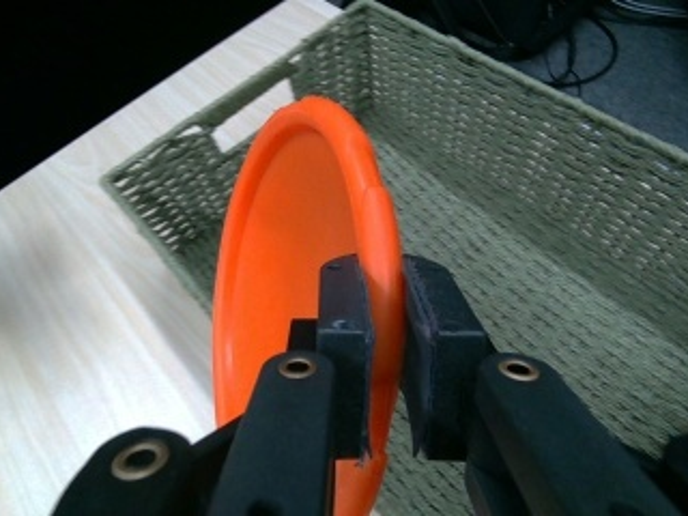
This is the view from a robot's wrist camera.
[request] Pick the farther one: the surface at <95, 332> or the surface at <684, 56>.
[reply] the surface at <684, 56>
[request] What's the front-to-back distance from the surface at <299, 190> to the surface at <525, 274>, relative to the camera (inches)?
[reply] roughly 7.0 inches
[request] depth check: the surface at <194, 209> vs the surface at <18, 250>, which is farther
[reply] the surface at <18, 250>
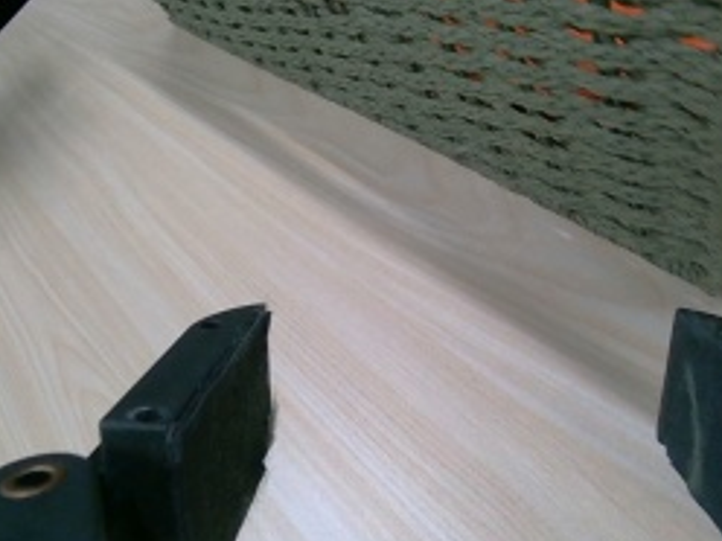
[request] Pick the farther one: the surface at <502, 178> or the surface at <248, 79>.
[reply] the surface at <248, 79>
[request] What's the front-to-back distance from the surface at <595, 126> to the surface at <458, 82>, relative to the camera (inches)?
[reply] roughly 1.5 inches
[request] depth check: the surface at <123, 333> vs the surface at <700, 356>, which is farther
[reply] the surface at <123, 333>
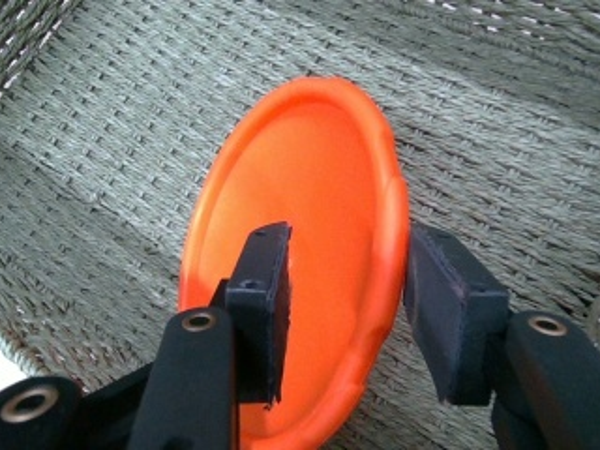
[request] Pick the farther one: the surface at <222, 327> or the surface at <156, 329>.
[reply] the surface at <156, 329>
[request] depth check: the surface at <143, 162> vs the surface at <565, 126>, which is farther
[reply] the surface at <143, 162>
